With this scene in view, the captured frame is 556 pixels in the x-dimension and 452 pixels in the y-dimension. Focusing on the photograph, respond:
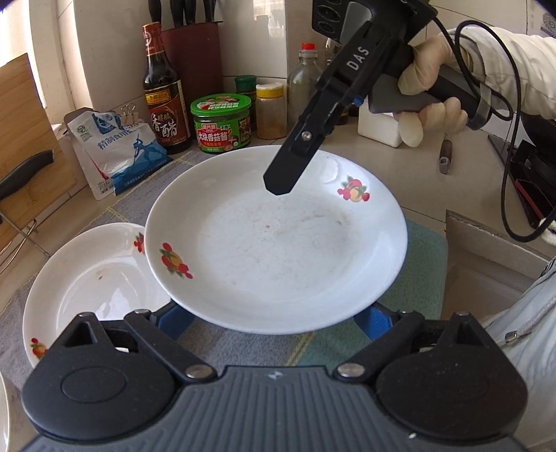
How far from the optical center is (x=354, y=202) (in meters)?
0.191

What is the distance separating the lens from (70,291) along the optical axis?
0.202m

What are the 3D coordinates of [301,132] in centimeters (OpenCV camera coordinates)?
(1.3, -5.2, 12.8)

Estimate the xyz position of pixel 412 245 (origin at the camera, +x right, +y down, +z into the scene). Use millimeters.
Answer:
(139, 13, 245)

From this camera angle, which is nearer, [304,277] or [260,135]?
[304,277]

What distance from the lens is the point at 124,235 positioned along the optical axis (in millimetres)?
238

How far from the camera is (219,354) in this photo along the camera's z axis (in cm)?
17.6

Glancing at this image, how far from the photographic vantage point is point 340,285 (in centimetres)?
14.9

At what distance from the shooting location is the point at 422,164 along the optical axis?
380 mm

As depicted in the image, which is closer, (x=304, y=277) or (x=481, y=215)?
(x=304, y=277)

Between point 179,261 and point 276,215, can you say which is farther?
point 276,215

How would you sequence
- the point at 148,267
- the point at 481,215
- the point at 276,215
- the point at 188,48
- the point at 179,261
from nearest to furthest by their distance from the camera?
the point at 179,261, the point at 276,215, the point at 148,267, the point at 481,215, the point at 188,48

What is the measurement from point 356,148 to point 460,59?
0.925ft

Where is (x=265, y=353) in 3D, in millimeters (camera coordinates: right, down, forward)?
(-9, 88, 177)

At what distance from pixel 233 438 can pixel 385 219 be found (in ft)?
0.512

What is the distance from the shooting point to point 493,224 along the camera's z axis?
26.8 cm

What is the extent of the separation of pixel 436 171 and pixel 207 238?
0.377m

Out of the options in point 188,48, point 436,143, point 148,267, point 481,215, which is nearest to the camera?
point 148,267

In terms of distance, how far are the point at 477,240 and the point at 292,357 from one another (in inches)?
11.68

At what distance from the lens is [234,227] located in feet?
0.606

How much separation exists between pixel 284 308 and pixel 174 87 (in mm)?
390

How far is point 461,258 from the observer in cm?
36.9
